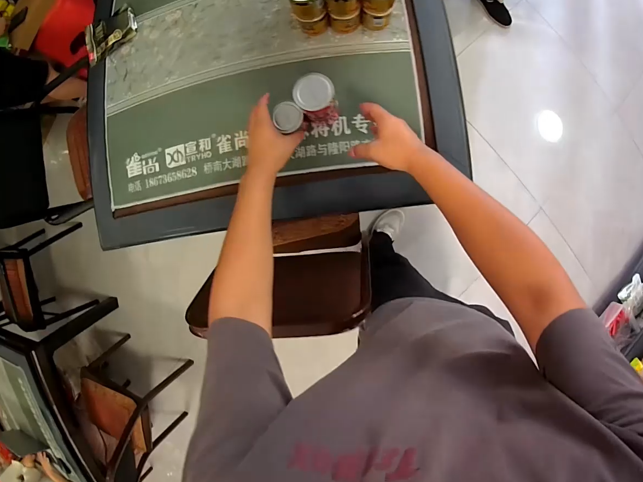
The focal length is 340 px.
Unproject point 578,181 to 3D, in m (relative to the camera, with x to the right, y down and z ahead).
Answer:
(1.257, -0.309, 1.280)

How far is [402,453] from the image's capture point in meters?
0.224

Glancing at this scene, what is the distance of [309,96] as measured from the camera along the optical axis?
1.628 feet

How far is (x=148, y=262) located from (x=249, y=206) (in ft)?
5.409

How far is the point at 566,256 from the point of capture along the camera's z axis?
1.349 metres

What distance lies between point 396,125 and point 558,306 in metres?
0.338

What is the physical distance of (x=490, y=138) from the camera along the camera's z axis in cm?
131.3

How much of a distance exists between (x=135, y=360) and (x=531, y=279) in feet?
7.023

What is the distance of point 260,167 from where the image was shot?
1.657ft

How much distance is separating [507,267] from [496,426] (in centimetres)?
17.1

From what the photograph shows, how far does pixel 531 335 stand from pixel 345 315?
0.367 m

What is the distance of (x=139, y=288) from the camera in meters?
1.822

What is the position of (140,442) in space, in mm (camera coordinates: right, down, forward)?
(-866, 913, 1182)

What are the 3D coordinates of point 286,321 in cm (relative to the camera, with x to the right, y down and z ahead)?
(-6.5, 14.7, 60.4)

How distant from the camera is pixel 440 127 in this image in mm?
632

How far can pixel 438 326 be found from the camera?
0.475m

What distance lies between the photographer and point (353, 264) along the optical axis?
0.737m
